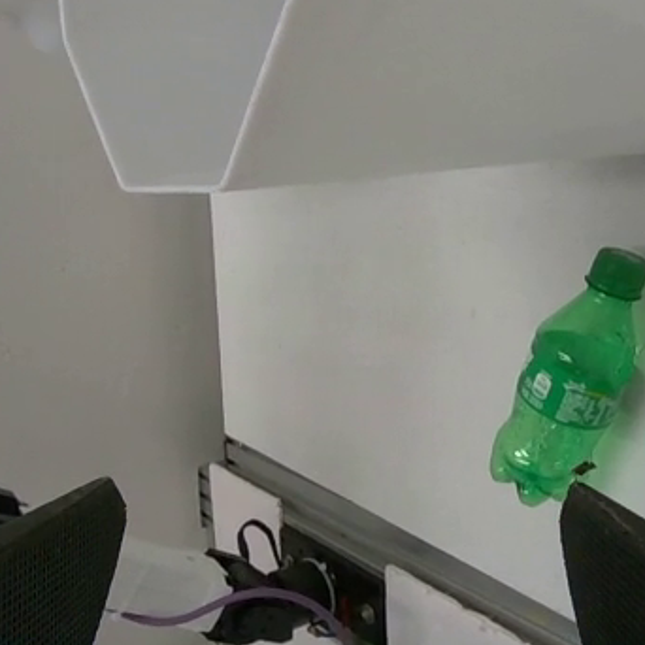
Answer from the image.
The estimated width of the bottle at column 579, row 368 is 0.056 metres.
Measured along its longest side, the bottle at column 579, row 368 is about 0.163 metres.
The camera depth at the bottle at column 579, row 368 is 0.409 metres.
